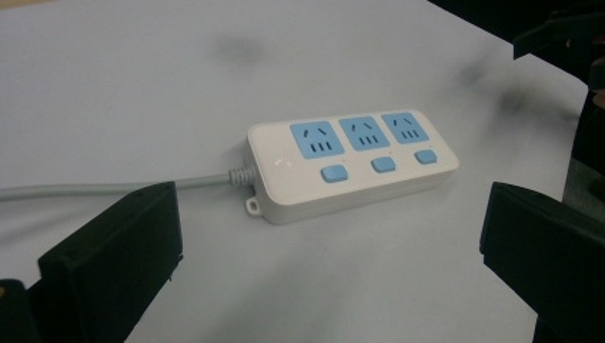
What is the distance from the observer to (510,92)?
404 millimetres

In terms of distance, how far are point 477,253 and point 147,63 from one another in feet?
1.080

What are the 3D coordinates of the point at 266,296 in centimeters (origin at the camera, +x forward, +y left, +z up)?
(18.7, 2.2, -7.5)

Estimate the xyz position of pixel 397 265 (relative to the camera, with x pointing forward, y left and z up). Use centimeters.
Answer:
(21.8, -6.7, -6.6)

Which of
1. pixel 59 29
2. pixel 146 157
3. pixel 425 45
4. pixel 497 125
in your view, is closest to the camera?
pixel 146 157

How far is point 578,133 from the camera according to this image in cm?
38.3

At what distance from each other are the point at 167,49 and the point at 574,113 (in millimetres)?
507

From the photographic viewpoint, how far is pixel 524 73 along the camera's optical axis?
1.463ft

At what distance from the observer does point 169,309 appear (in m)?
0.172

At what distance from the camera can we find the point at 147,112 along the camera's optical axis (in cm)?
25.4

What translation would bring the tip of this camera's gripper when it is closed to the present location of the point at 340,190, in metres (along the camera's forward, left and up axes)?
(0.097, -0.016, -0.005)

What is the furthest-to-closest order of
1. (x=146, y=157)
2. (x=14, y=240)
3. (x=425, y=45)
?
(x=425, y=45), (x=146, y=157), (x=14, y=240)

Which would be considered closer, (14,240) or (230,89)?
(14,240)

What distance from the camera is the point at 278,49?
1.137 ft

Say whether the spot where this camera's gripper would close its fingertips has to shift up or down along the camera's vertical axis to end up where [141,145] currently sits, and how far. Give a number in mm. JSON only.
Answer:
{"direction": "up", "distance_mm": 28}

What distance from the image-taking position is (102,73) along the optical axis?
0.268 m

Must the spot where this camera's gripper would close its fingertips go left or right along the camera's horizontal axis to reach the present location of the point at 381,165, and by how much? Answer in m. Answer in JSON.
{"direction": "right", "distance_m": 0.049}

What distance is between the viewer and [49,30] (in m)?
0.285

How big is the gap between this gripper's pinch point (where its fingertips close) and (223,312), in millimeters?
111

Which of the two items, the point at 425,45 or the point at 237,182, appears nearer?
the point at 237,182

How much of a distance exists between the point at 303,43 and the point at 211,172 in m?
0.213

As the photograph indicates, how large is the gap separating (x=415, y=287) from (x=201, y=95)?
23.4 cm

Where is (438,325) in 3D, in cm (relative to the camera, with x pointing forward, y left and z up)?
(19.9, -8.8, -9.9)

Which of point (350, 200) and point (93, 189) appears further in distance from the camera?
point (350, 200)

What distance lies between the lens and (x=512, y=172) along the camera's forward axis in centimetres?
30.8

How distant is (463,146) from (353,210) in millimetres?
157

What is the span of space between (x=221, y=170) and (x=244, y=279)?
8.4 centimetres
